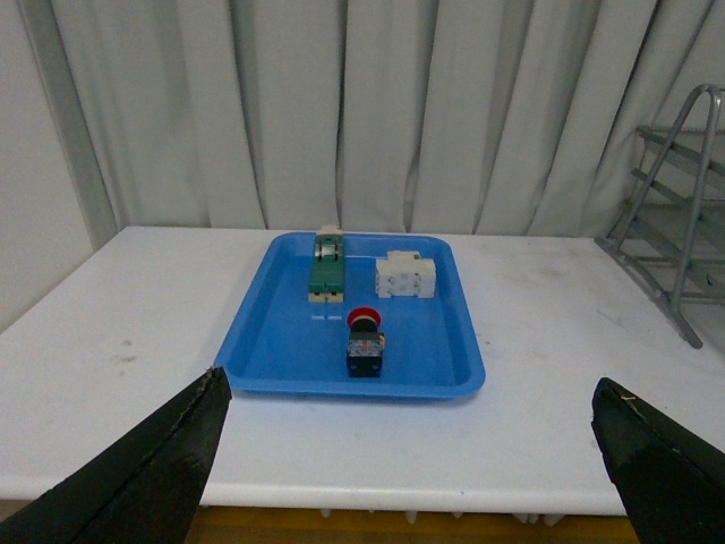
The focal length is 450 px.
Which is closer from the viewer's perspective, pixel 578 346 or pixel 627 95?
pixel 578 346

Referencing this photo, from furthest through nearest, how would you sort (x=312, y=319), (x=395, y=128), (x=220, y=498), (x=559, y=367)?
(x=395, y=128) > (x=312, y=319) > (x=559, y=367) > (x=220, y=498)

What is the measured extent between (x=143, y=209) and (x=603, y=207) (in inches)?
29.94

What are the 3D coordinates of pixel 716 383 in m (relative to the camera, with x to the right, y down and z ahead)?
(0.379, 0.112, 0.479)

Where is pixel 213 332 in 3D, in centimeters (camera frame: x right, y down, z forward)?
(-17.8, 6.4, 54.0)

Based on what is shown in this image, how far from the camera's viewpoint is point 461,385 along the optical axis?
1.434 feet

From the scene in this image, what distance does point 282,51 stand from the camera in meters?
0.602

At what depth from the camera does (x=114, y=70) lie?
62.5cm

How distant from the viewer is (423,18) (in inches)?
22.81

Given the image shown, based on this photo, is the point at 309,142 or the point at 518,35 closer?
the point at 518,35

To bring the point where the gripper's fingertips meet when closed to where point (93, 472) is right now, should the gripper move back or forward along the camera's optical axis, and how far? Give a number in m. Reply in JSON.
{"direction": "back", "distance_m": 0.034}

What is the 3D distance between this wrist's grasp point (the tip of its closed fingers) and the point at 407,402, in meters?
0.365

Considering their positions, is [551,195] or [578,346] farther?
[551,195]

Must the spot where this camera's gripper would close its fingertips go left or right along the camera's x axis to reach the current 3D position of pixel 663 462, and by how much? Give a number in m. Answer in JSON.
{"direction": "right", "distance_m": 0.043}

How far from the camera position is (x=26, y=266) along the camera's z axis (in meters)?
0.591

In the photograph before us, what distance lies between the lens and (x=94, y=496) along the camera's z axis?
0.207 ft

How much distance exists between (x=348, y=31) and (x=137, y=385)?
0.499 metres

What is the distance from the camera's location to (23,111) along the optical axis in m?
0.582

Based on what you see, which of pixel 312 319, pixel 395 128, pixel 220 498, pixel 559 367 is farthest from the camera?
pixel 395 128

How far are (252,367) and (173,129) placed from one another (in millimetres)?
403

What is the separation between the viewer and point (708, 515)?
0.070 m

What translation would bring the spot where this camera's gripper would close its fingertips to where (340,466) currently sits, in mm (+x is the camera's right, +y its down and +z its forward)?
(-27, 140, 285)

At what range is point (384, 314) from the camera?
1.896 ft

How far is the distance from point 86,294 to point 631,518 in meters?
0.678

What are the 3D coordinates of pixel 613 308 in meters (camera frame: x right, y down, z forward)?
(0.332, 0.040, 0.593)

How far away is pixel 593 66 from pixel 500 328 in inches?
14.93

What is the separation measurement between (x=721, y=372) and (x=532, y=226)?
0.343m
